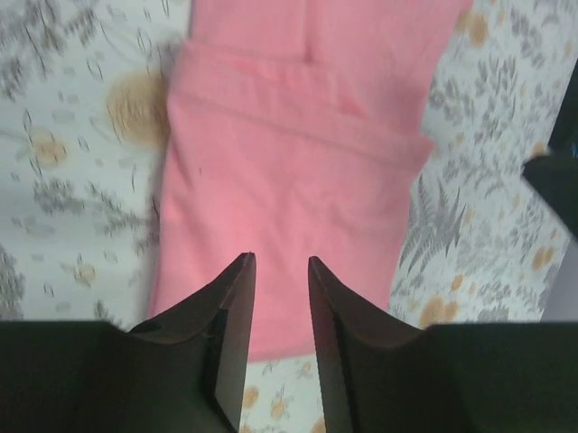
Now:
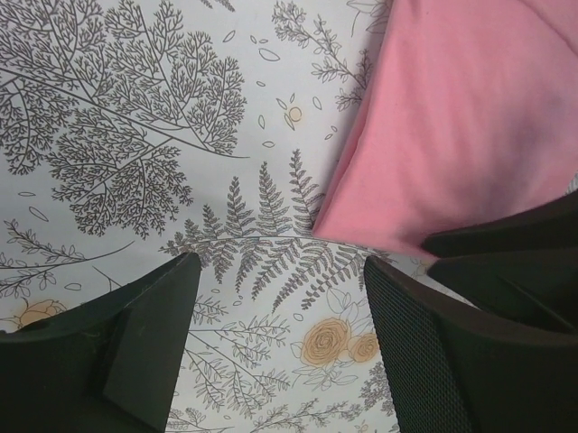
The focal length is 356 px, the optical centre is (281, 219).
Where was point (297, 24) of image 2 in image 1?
[66, 195]
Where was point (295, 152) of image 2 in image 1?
[98, 303]
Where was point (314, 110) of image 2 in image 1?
[109, 265]
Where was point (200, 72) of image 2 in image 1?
out of view
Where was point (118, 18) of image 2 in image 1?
out of view
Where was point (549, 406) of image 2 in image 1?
on the gripper
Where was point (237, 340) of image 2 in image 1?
out of view
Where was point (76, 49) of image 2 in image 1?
out of view
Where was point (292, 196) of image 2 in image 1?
hidden
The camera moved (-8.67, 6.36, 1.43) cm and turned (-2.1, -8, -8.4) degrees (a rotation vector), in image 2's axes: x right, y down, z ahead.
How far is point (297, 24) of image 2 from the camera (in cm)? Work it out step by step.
Match in image 1: (66, 195)
Lens distortion: small
With the camera's turn undone = (66, 195) rotated by (2.1, 8, 8.4) degrees = (134, 158)
Parallax in x = 134 - 297 = -163 px
Pixels from centre = 134 - 281 = -147 px
Depth = (focal length * move right - pixels from centre * move ahead) / parallax = (356 * (-8.67) - (-147) * 1.43) / (-163) = (-3086.52 - (-210.21)) / (-163) = -2876.31 / (-163) = 17.6 cm
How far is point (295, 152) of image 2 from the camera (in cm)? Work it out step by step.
Match in image 1: (98, 303)
Lens distortion: small
With the camera's turn undone = (98, 303) rotated by (2.1, 8, 8.4) degrees = (149, 263)
Parallax in x = 149 - 295 = -146 px
Pixels from centre = 149 - 281 = -132 px
Depth = (focal length * move right - pixels from centre * move ahead) / parallax = (356 * (-8.67) - (-132) * 1.43) / (-146) = (-3086.52 - (-188.76)) / (-146) = -2897.76 / (-146) = 19.8 cm
